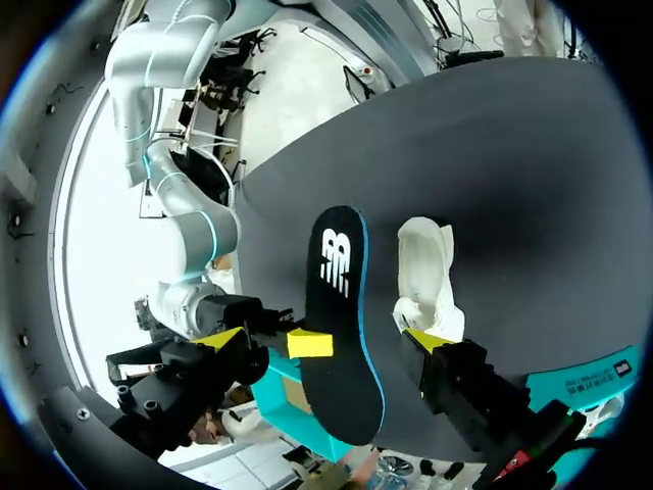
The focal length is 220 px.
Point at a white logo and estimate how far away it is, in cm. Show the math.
Position in the image: (337, 249)
Opposite edges: (334, 287), (337, 234)
Size in pixels = sqrt((337 - 334)**2 + (287 - 234)**2) = 53 px
Real size ~ 4.6 cm
Depth = focal length * real size / size in pixels = 220 * 4.6 / 53 = 19.1 cm
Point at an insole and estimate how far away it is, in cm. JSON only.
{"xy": [341, 383], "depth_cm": 17.7}
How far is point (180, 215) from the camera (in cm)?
30.4
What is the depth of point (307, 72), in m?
1.730
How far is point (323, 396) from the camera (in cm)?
18.8
